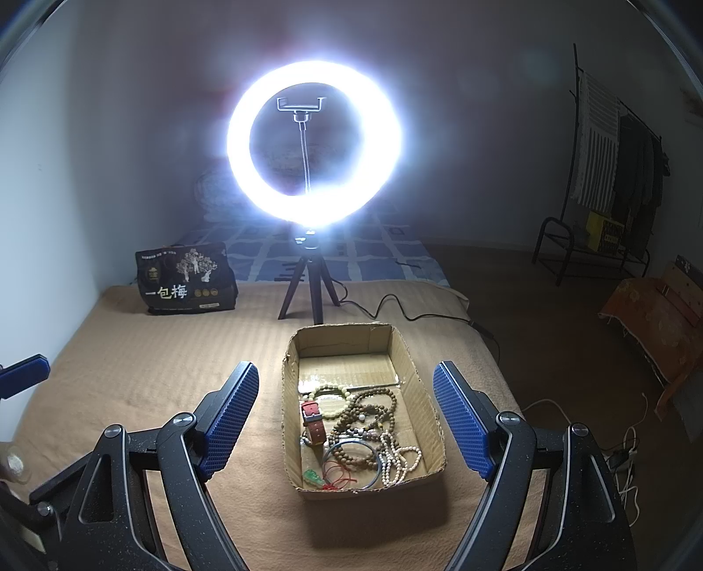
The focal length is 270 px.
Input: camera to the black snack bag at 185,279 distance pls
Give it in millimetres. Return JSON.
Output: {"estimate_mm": 519}
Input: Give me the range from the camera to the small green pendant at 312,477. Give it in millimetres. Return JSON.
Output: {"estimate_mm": 265}
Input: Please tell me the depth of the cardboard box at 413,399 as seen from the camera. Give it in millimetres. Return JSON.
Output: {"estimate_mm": 348}
